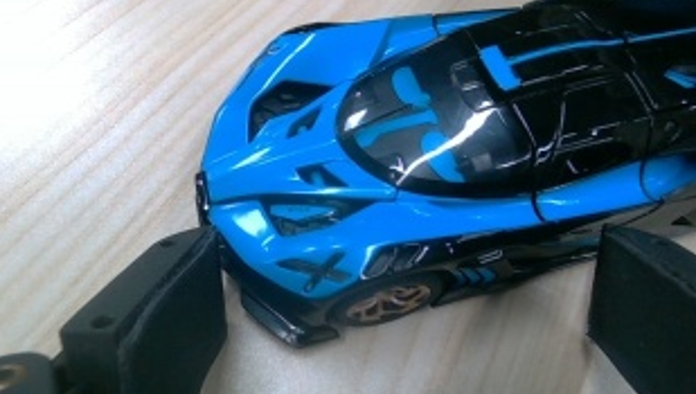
> closest to cam between pixel (x=14, y=12) and pixel (x=402, y=341)?
pixel (x=402, y=341)
> Give the 3D distance separating pixel (x=66, y=359) and pixel (x=95, y=235). Report lengths in centimetres.
5.8
> Tell me the distance from the viewpoint to pixel (x=66, y=359). Report lengths in centimetres.
6.1
> How far off is pixel (x=676, y=192) from whoever took this picture, in centimetres?
8.6
> 23 cm: is pixel (x=95, y=235) farther than that from the camera? True or false?
False.
